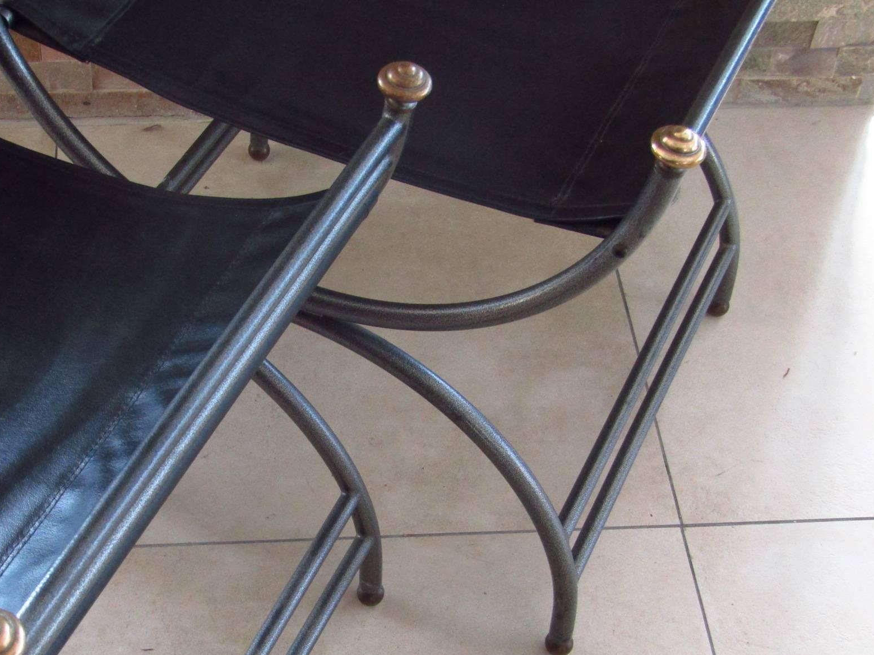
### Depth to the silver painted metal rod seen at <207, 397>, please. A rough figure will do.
98 cm

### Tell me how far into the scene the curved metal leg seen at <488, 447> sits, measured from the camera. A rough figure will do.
130 cm

